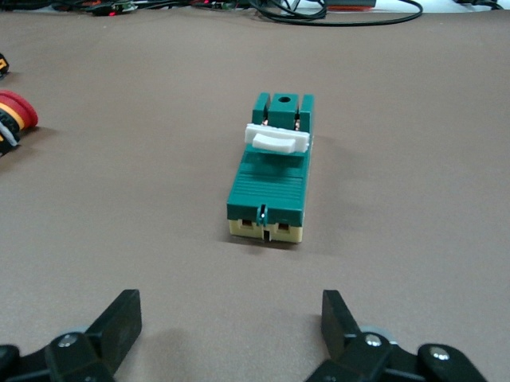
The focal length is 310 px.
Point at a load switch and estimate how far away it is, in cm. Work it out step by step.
Location: (272, 169)
Endpoints: (240, 162), (308, 169)
Size in pixels = sqrt((308 - 240)^2 + (169 - 162)^2) = 68 px
Real size: about 4.3 cm
Depth = focal length * real size / size in pixels = 310 * 4.3 / 68 = 19.6 cm
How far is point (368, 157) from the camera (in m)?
0.240
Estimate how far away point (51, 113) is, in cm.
32.1
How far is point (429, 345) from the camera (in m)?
0.102
